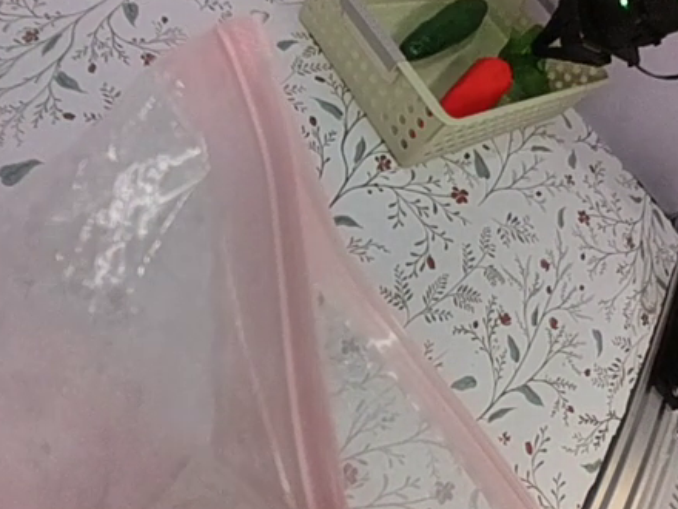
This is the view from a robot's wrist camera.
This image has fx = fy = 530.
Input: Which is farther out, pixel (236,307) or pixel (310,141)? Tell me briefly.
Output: For pixel (236,307) versus pixel (310,141), the deeper object is pixel (310,141).
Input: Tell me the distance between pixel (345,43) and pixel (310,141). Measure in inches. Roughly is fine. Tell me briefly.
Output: Pixel (345,43) and pixel (310,141) are 4 inches apart.
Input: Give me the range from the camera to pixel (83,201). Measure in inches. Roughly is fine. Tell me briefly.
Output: From the viewpoint of this photo, pixel (83,201) is 13 inches away.
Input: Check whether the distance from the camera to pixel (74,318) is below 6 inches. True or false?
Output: false
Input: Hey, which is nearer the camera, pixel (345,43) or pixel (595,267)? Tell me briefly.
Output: Of pixel (595,267) and pixel (345,43), the one nearer the lens is pixel (345,43).
